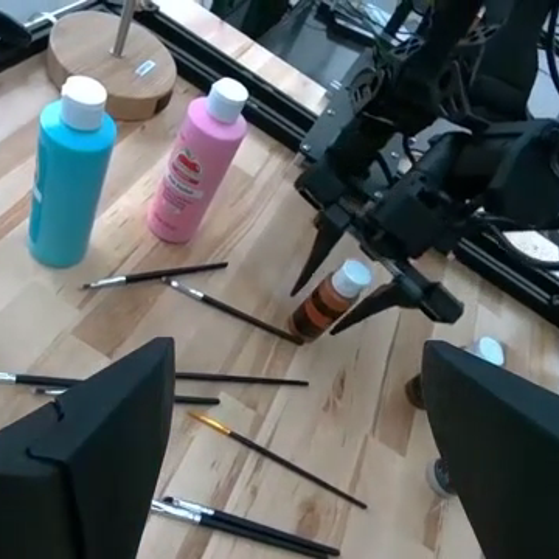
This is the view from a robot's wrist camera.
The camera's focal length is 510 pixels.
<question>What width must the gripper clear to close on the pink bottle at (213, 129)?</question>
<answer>About 1.8 inches</answer>
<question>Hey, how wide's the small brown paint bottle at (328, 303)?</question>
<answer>About 1.3 inches</answer>
